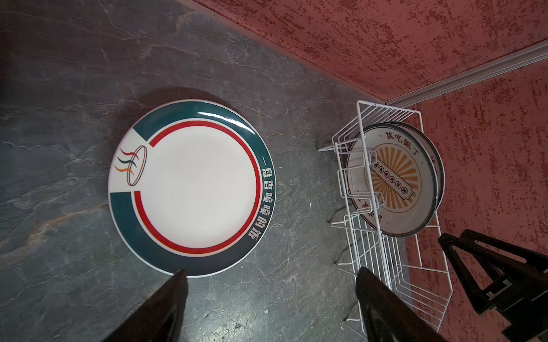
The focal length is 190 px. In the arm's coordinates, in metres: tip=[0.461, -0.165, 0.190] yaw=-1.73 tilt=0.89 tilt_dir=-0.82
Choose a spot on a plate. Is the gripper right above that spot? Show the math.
Plate: pixel (193, 177)
Where the gripper would land: (182, 240)
Offset right in the image ≈ 0.008 m
Offset up in the image ≈ 0.072 m
Image right, in the arm's axes = (cos(yaw), sin(yaw)) = (cos(-1.73), sin(-1.73)) = (-0.159, -0.987)
Image up, in the arm's axes = (-sin(yaw), cos(yaw)) = (0.987, -0.159)
Move = offset right * image right + offset up * image up = 0.008 * (-0.159, -0.987) + 0.072 * (0.987, -0.159) = (0.070, -0.019) m
Target = tip + move = (0.461, -0.165) + (0.070, -0.019) = (0.531, -0.184) m
Distance to move = sqrt(0.070^2 + (-0.019)^2) = 0.073 m
Lined up (within 0.02 m)? 0.073 >= 0.02, so no
